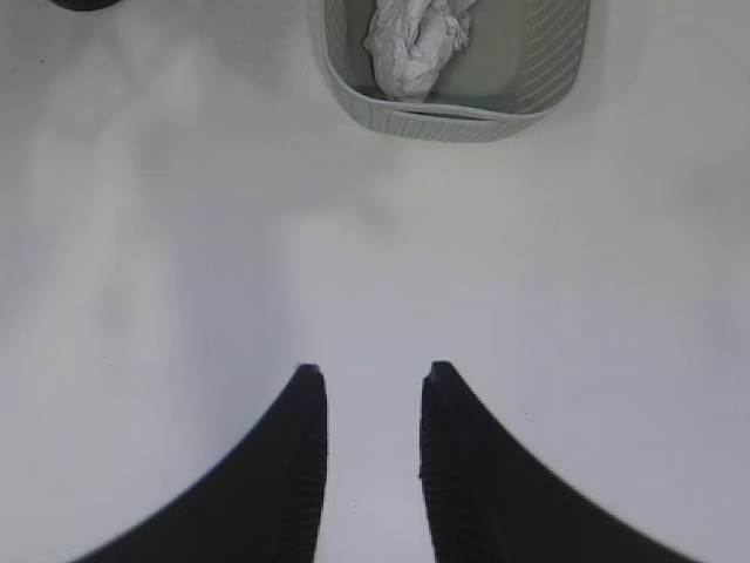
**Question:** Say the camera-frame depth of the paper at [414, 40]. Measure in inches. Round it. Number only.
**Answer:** 15

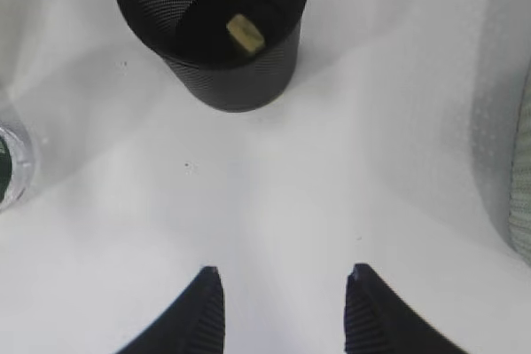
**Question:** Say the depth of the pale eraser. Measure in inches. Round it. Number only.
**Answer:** 10

